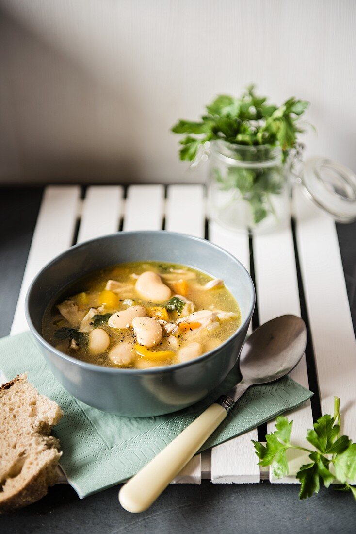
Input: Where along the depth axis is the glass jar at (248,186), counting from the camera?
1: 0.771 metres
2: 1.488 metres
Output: 1: 0.771 metres
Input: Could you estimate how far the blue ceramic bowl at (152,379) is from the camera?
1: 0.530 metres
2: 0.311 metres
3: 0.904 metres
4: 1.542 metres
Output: 1: 0.530 metres
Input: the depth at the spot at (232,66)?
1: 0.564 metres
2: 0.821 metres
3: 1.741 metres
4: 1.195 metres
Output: 2: 0.821 metres
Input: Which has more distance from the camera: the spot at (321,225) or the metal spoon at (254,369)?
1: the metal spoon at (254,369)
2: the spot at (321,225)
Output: 2: the spot at (321,225)
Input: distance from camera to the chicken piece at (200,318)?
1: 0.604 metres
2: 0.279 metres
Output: 1: 0.604 metres
